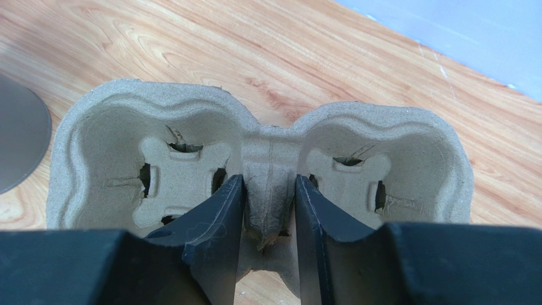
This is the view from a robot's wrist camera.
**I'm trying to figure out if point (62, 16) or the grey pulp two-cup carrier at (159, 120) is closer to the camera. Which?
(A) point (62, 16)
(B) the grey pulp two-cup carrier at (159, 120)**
(B) the grey pulp two-cup carrier at (159, 120)

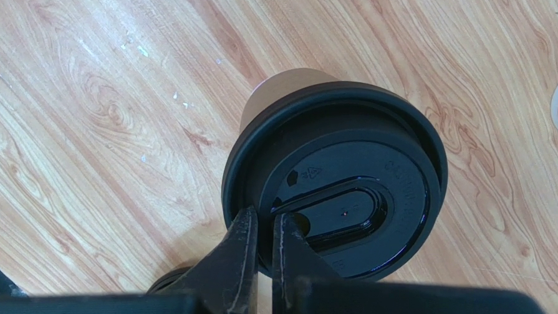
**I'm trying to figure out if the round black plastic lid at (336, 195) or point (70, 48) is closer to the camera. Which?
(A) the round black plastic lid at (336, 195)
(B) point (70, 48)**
(A) the round black plastic lid at (336, 195)

